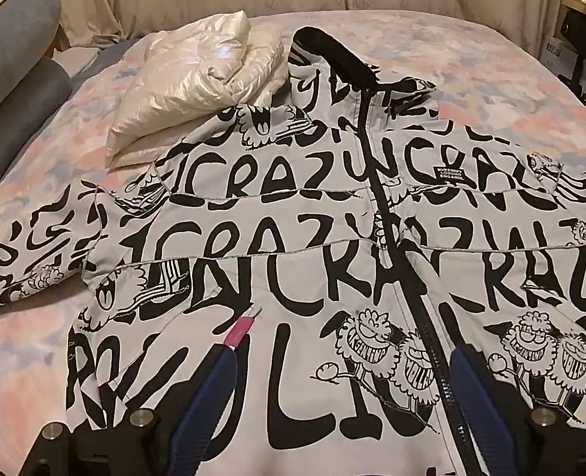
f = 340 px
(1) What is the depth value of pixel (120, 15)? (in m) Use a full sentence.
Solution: The estimated depth of pixel (120, 15) from the camera is 1.433 meters.
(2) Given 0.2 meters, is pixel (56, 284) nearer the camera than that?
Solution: No.
